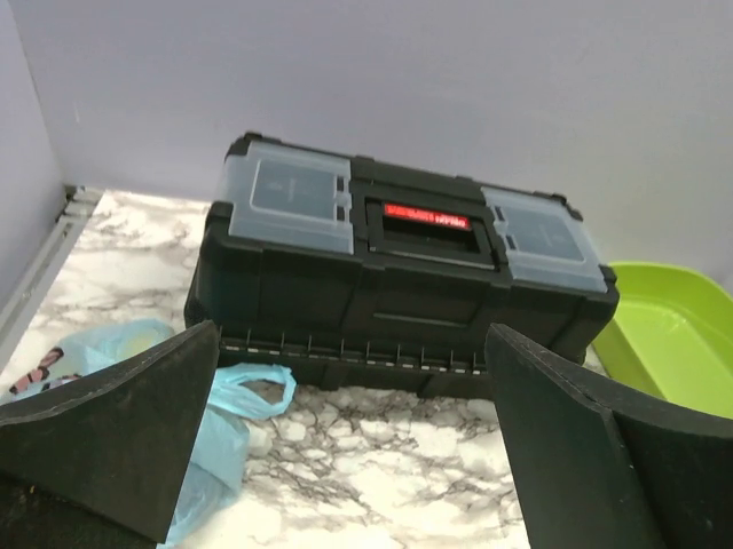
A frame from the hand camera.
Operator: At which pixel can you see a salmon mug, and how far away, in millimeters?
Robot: I don't see any salmon mug in this image.
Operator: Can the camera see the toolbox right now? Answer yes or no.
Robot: yes
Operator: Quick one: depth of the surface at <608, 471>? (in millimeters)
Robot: 75mm from the camera.
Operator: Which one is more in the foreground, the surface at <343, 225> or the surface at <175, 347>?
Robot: The surface at <175, 347> is nearer.
